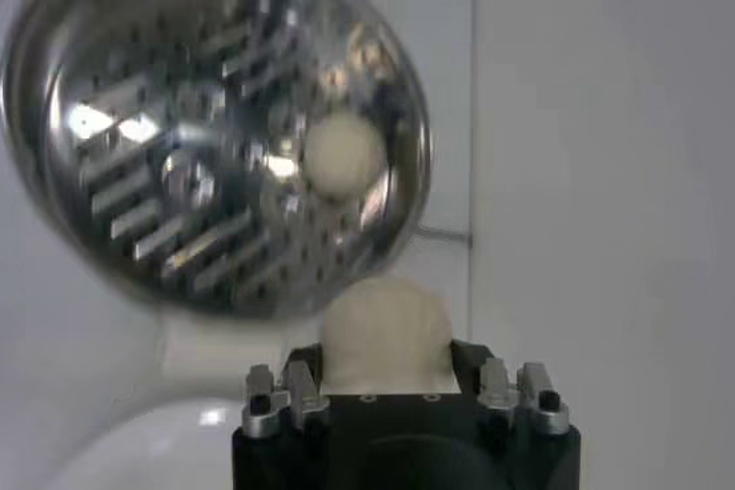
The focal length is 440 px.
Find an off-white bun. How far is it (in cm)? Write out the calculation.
Location: (344, 152)
Edges: (312, 185), (372, 125)
Span in pixels = √((372 − 312)² + (185 − 125)²) = 85 px
True span ≈ 7.4 cm
Distance from the camera = focal length × true span ÷ span in pixels = 440 × 7.4 ÷ 85 = 38.3 cm
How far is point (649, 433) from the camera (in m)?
0.39
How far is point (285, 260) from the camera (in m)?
0.38
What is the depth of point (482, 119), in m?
0.67
